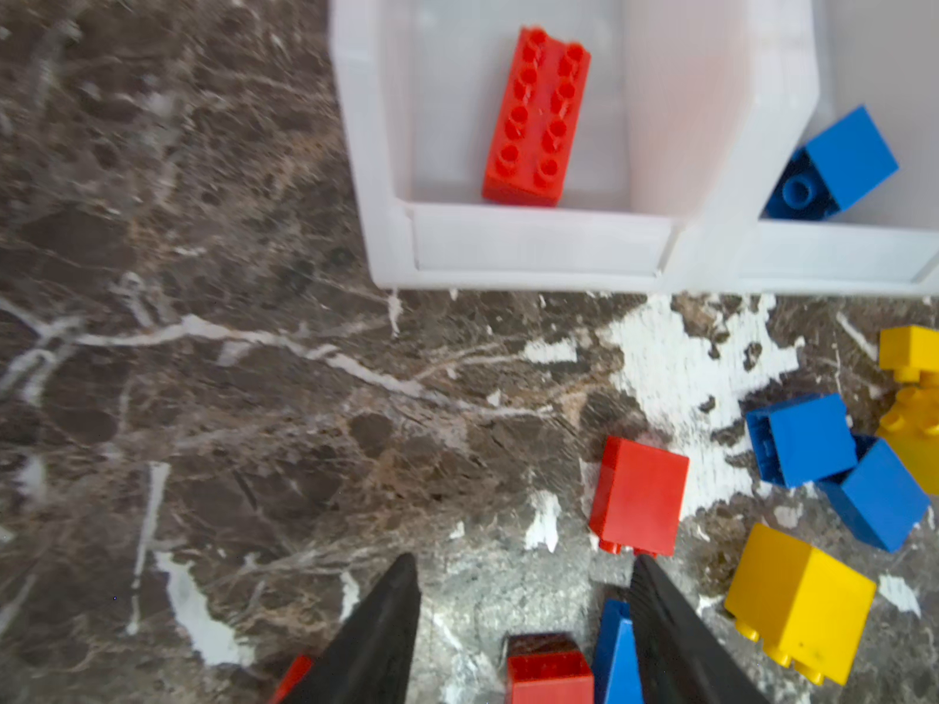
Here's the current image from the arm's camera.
### Suppose the yellow brick located at (800, 599) is pushed on its left side, camera view. Does it slide toward the red lego located at (639, 492)?
no

### In a left-right flipped copy of this image, is the gripper to the right or left of the blue lego located at (878, 500)?
right

### After the wrist spins the camera 360 degrees about its viewing axis, where does the blue lego located at (878, 500) appear, left or right?
right

### From the camera's viewpoint, on which side of the red lego located at (639, 492) is the yellow brick located at (800, 599) not located: left or right?
left

